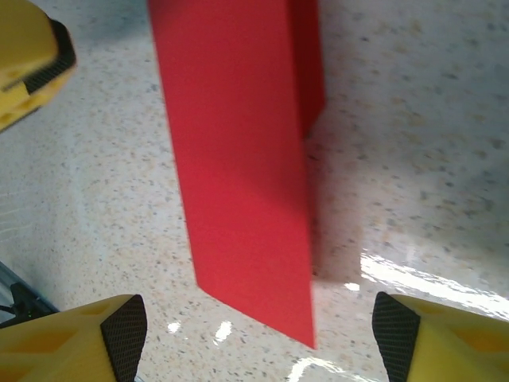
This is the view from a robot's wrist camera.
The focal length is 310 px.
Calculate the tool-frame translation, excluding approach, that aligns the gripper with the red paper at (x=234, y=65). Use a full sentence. The in-plane displacement from the gripper axis to the red paper at (x=234, y=65) amounts to 0.4in left and 2.5in up.
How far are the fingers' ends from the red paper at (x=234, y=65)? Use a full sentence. The red paper at (x=234, y=65) is located 3.9in from the end effector's fingertips.
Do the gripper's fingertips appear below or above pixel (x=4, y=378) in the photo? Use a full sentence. In the photo, the gripper's fingertips are above pixel (x=4, y=378).
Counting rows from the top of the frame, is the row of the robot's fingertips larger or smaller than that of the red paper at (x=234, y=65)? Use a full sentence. The row number is larger for the robot's fingertips.
